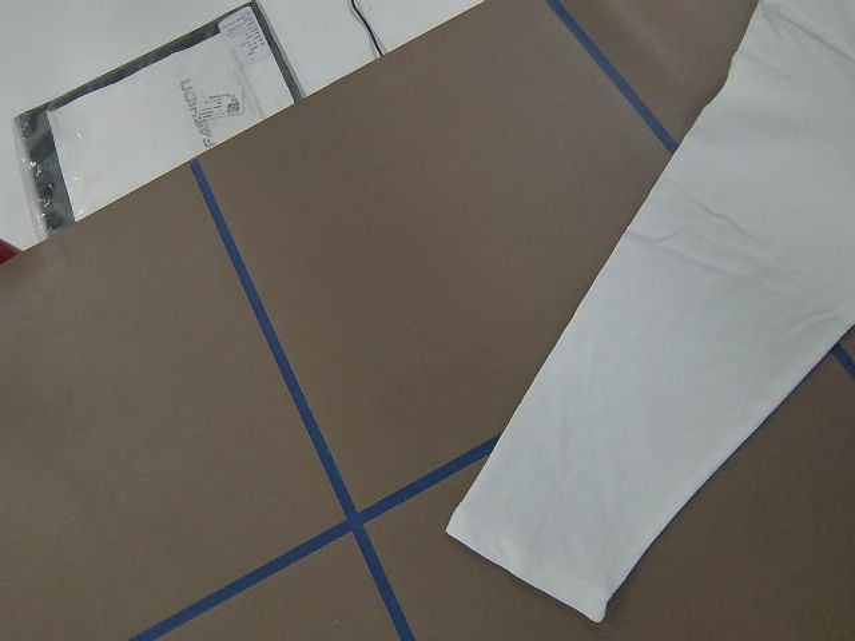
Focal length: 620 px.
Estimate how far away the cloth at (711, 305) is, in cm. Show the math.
Real size ≈ 17.8 cm
Opposite edges: (616, 248), (812, 365)
Size in the image = √((812 − 616)² + (365 − 248)²) = 228 px
Distance from the camera = focal length × real size ÷ size in the image = 620 × 17.8 ÷ 228 = 48.4 cm
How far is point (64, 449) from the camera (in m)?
0.558
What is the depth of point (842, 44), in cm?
56.7
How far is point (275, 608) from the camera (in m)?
0.489
